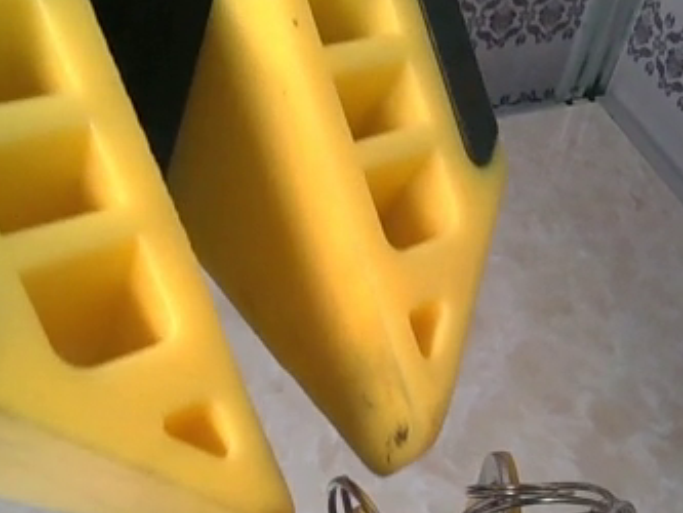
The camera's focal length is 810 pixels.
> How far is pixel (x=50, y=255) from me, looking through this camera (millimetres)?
72
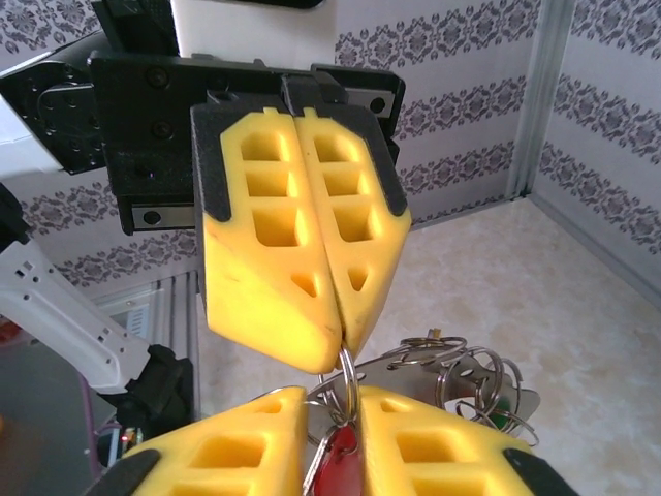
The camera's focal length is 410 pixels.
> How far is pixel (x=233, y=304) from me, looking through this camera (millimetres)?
92
